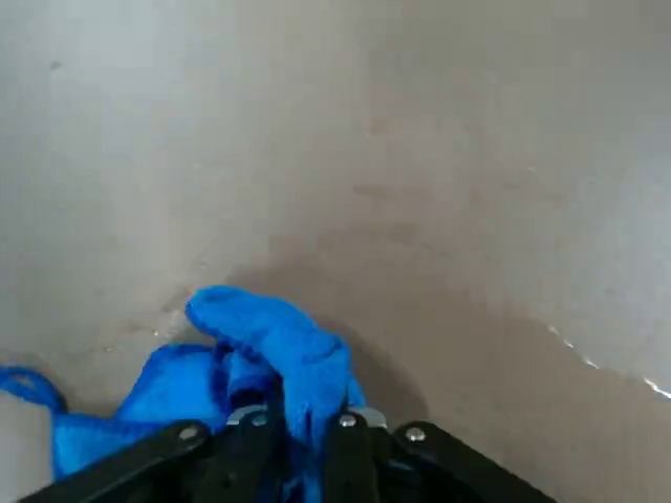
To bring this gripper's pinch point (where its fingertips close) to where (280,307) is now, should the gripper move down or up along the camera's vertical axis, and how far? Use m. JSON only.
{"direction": "up", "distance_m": 0.034}

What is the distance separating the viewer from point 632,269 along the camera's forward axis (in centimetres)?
15.6

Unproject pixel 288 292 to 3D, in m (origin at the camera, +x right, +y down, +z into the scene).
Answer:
(-0.020, 0.015, 0.170)

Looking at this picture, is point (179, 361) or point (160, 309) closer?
point (179, 361)

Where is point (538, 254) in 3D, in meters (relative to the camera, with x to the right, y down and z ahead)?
(0.079, -0.001, 0.160)

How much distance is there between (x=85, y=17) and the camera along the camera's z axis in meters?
0.175

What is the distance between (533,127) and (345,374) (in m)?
0.120

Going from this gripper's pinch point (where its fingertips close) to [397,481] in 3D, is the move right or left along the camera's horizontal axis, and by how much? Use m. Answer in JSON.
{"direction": "right", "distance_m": 0.023}

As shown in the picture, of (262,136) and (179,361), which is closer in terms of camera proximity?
(179,361)

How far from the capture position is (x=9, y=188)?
0.596 feet

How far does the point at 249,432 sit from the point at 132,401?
2.61 inches

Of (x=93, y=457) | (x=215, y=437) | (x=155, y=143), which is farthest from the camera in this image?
(x=155, y=143)

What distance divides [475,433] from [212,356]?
10.8cm

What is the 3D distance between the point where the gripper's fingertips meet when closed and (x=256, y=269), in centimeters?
5.4

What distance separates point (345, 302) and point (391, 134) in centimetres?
7.1

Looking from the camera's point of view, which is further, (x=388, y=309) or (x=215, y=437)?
(x=388, y=309)

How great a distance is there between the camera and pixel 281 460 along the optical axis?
0.107m

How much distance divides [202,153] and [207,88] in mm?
27

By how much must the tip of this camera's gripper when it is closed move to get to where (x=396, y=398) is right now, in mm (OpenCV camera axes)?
(33, 7, 10)

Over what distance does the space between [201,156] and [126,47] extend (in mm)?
58

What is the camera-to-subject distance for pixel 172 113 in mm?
172

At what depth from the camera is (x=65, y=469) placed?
15.1 centimetres

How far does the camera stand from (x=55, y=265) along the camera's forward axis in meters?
0.181

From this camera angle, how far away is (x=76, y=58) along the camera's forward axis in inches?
6.93

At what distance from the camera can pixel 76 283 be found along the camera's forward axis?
0.180 metres

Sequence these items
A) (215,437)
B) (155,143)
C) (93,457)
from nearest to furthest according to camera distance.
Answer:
1. (215,437)
2. (93,457)
3. (155,143)

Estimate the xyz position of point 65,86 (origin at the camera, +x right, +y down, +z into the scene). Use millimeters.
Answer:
(-119, -75, 177)
